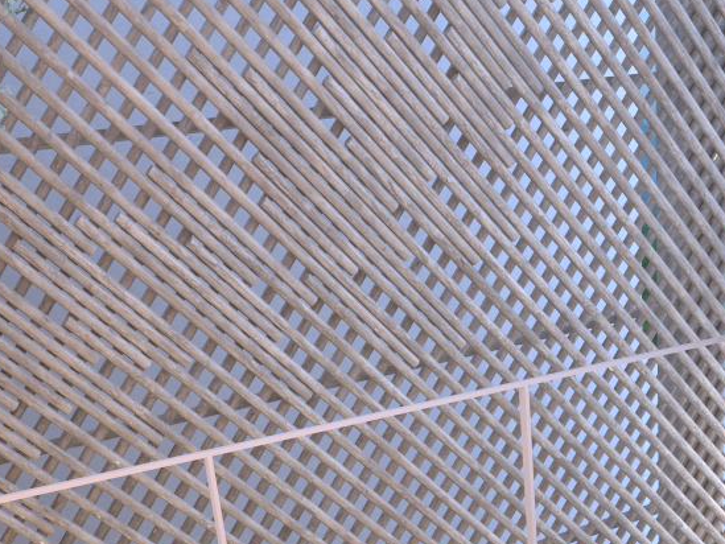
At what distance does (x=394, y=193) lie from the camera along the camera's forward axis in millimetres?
3728

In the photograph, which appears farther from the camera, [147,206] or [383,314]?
[147,206]

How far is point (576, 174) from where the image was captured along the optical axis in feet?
18.1

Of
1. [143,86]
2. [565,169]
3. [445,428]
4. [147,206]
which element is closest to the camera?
[143,86]

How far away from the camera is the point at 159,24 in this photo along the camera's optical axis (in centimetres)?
464

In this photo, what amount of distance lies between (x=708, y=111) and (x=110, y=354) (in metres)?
2.52

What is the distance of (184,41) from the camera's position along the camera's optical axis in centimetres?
468

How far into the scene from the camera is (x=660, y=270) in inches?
173

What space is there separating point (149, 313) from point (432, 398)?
3.44 feet

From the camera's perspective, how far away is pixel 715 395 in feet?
15.0

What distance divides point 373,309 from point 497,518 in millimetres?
903

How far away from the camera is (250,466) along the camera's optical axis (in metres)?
3.41

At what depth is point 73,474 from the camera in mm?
3147

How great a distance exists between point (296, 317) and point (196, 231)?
1564mm

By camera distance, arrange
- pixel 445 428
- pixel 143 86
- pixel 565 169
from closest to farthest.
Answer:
pixel 143 86
pixel 565 169
pixel 445 428

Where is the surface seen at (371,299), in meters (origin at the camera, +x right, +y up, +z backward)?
(0.03, -0.09, -3.67)

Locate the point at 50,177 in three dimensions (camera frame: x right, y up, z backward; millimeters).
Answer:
(-821, 236, -3115)

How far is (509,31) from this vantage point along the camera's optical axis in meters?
3.98

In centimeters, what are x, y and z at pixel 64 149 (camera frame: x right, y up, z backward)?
(-79, 30, -314)

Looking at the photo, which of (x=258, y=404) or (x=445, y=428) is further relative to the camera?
(x=445, y=428)

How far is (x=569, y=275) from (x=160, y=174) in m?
1.61

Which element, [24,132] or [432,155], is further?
[24,132]

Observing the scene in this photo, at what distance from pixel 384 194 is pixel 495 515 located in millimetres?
1155
